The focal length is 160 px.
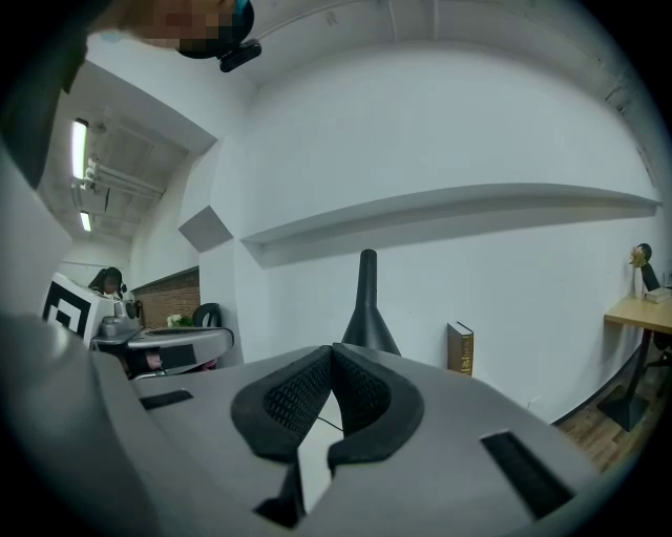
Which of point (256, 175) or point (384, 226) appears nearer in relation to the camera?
point (384, 226)

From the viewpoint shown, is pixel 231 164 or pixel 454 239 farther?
pixel 231 164

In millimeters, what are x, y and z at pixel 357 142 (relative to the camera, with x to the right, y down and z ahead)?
(93, -547, 585)

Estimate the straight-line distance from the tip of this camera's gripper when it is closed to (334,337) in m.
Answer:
0.662

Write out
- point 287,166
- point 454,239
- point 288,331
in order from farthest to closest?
point 288,331, point 287,166, point 454,239

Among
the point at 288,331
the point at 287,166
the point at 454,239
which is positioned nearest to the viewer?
the point at 454,239

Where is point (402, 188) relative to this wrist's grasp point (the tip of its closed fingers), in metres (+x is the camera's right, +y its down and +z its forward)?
(0.247, -0.339, 0.409)

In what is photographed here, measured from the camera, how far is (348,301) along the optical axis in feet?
2.318

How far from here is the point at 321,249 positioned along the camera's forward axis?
77.1 cm

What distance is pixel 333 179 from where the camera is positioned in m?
0.604

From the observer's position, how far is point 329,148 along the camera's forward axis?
2.052 feet

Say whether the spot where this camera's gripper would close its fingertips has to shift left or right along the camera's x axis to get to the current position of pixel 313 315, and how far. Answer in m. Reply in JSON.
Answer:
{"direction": "left", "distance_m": 0.104}

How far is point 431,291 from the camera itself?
59.9cm

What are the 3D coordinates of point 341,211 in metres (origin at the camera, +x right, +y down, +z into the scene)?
(0.022, -0.224, 0.614)

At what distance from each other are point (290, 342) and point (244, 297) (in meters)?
0.337

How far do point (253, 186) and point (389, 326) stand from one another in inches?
38.68

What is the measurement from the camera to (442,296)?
1.906ft

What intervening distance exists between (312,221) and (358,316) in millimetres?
508

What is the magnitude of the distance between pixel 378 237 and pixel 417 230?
17.4 cm

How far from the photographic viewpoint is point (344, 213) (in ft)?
2.089

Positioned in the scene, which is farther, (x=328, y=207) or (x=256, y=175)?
(x=256, y=175)

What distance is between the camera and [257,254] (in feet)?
2.821

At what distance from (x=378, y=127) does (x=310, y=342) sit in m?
1.067

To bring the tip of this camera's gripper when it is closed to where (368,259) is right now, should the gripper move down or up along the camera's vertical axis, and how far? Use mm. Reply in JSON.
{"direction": "up", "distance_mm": 72}

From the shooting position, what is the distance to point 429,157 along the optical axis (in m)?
0.487

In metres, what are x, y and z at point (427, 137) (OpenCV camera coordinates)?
(0.377, -0.533, 0.491)

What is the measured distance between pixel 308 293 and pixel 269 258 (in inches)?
12.57
